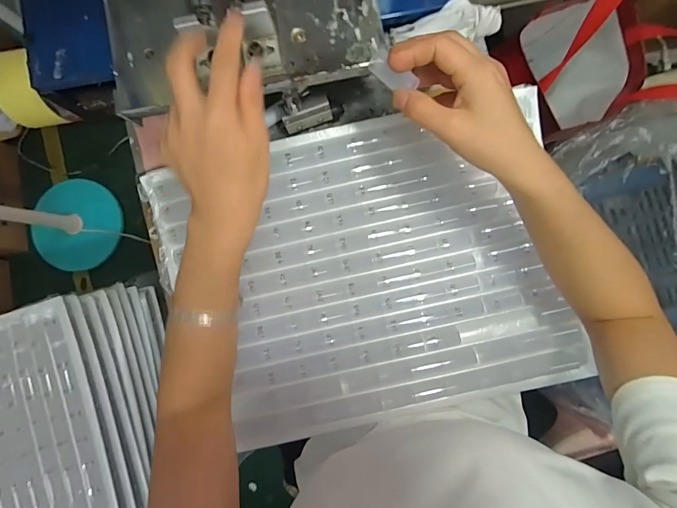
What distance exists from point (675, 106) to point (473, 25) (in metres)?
0.450

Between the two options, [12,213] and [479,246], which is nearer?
[479,246]

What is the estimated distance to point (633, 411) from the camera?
0.783 feet

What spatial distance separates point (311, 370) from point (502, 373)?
0.224 m

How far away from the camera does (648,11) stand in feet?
2.081

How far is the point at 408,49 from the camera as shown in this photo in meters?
0.261

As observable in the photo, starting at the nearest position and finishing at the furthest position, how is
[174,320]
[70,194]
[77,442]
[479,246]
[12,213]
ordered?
[174,320], [479,246], [77,442], [12,213], [70,194]

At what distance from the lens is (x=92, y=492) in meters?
0.549

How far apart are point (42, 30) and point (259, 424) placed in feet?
1.534

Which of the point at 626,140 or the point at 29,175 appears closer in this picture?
the point at 626,140

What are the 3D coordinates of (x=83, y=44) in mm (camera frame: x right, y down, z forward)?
(-253, -208, 377)

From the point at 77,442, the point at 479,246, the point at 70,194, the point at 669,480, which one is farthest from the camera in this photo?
the point at 70,194

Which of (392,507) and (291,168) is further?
(291,168)

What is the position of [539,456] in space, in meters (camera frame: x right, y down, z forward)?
(0.134, 0.134, 0.239)

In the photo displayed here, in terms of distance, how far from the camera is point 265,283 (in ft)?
1.399

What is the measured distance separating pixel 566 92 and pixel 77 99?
79.2 centimetres

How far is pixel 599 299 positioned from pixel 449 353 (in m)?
0.169

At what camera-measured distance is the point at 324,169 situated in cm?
42.6

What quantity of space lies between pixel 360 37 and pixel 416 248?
0.722ft

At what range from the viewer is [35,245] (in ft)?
3.741

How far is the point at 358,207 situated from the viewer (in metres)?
0.429

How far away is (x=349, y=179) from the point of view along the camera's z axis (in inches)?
16.85

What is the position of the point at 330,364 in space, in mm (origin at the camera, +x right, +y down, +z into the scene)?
(-8, 129, 428)
